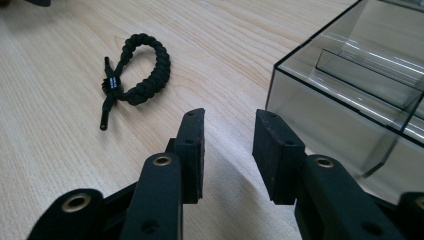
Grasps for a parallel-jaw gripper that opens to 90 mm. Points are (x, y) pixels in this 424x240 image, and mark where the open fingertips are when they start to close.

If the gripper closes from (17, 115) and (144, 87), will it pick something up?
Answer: No

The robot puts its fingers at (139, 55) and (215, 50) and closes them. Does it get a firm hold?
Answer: No

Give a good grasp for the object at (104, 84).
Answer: [[89, 89], [186, 69]]

